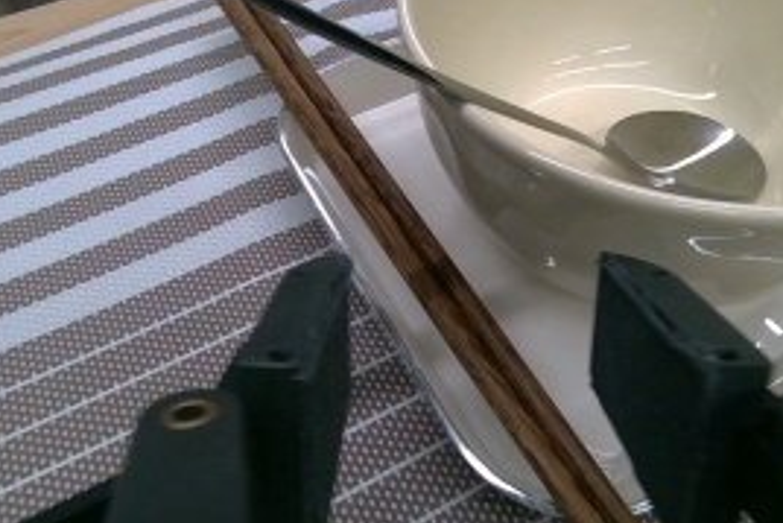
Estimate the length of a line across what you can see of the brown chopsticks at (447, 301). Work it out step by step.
Actual span: about 1.1 cm
Edges: (429, 315), (470, 286)
Span in the image = sqrt((470 - 429)^2 + (315 - 286)^2) = 50 px
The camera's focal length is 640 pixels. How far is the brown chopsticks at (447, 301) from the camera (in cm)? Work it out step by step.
Depth = focal length * actual span / span in the image = 640 * 1.1 / 50 = 14.1 cm
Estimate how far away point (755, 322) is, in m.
0.158
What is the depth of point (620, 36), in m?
0.181
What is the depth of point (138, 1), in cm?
27.4
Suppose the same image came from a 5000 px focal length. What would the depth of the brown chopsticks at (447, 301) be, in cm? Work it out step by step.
Depth = focal length * actual span / span in the image = 5000 * 1.1 / 50 = 110.0 cm
